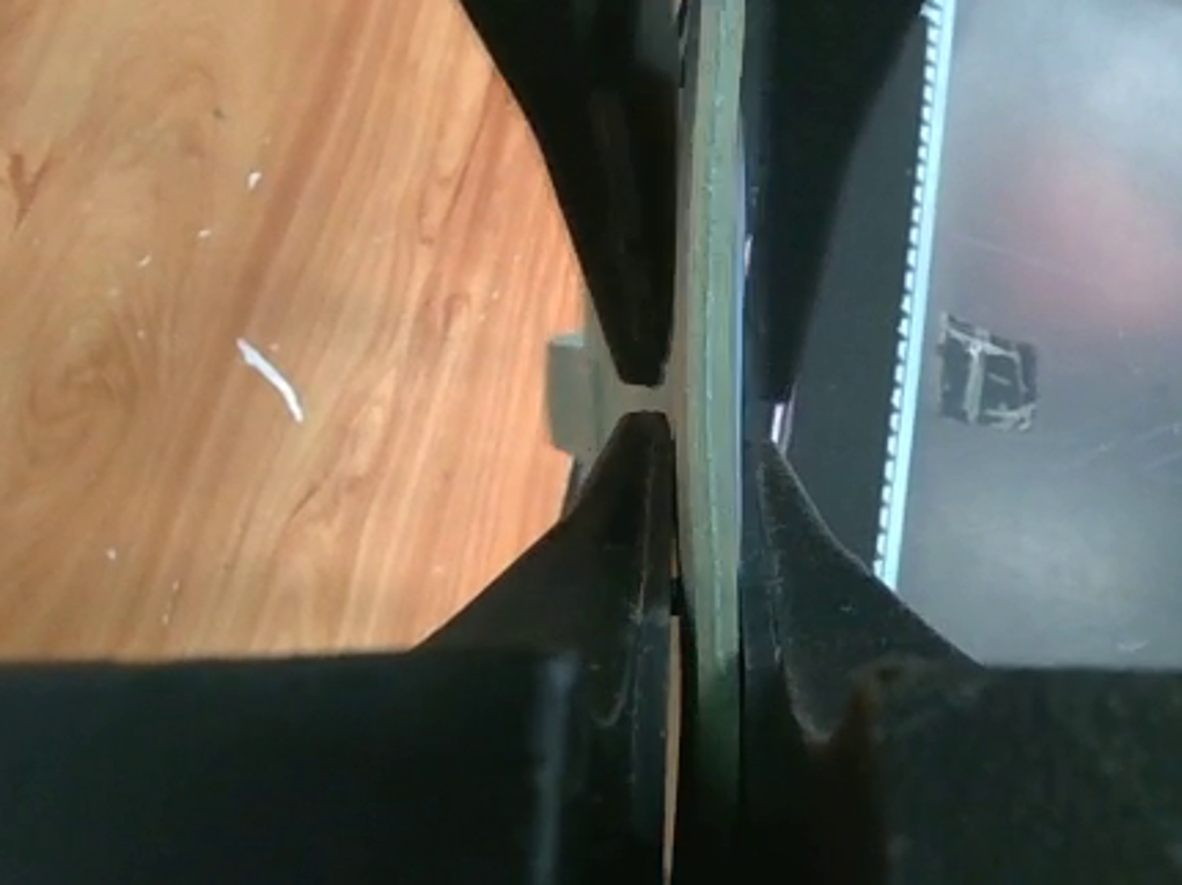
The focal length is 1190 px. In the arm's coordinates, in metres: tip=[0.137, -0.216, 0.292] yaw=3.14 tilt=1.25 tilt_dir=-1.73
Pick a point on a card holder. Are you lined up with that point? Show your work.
Card holder: at (713, 270)
Where the gripper would land if lowered vertically: (365, 616)
Error right in the picture ≈ -0.022 m, after correcting for the viewing angle (in raw pixels, the point is right of the landing spot)
Error up in the picture ≈ 0.004 m
Picture right, in the arm's axes = (cos(yaw), sin(yaw)) = (cos(3.14), sin(3.14)) = (-1.000, 0.002)
Picture up, in the arm's axes = (-sin(yaw), cos(yaw)) = (-0.002, -1.000)
Move = error right × picture right + error up × picture up = -0.022 × (-1.000, 0.002) + 0.004 × (-0.002, -1.000) = (0.022, -0.004) m
Goal = tip + move = (0.137, -0.216) + (0.022, -0.004) = (0.159, -0.220) m
Length of the move = √(0.022² + (-0.004)²) = 0.022 m
Lined up (within 0.02 m)? 0.022 ≥ 0.02, so no
